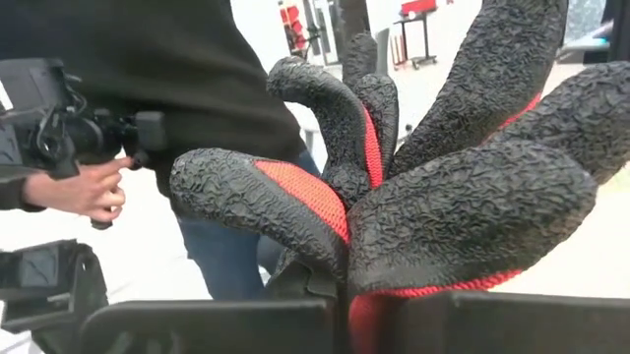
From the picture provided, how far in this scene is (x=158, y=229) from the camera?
2.505 meters

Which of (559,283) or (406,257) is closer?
(406,257)

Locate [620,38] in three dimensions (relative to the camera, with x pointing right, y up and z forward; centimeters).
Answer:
(51.9, 23.6, 53.2)

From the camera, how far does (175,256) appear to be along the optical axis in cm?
210.2

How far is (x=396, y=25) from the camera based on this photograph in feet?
18.791

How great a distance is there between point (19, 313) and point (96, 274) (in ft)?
0.236

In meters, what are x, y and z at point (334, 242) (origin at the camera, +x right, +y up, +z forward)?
(0.005, -0.015, 0.078)

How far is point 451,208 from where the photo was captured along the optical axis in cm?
5.6

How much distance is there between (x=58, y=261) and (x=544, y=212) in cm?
42.7

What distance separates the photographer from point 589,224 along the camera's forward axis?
409 millimetres

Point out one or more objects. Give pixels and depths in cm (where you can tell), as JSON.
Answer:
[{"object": "gloves", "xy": [432, 177], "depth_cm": 6.0}, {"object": "person", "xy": [177, 117]}]

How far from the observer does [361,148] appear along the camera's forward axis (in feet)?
0.307

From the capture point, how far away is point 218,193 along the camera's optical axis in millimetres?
68

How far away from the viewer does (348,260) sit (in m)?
0.072

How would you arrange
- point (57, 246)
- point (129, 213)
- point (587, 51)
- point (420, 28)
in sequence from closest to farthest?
point (57, 246)
point (587, 51)
point (129, 213)
point (420, 28)

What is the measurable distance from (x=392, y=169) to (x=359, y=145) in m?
0.015

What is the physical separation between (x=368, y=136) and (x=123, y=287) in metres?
2.267
